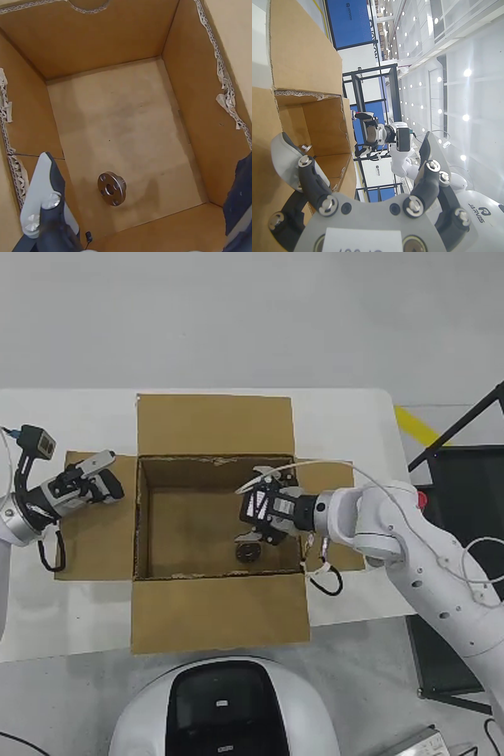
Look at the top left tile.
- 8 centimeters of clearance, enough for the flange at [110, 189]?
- Yes.
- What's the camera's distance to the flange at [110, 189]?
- 0.297 meters.
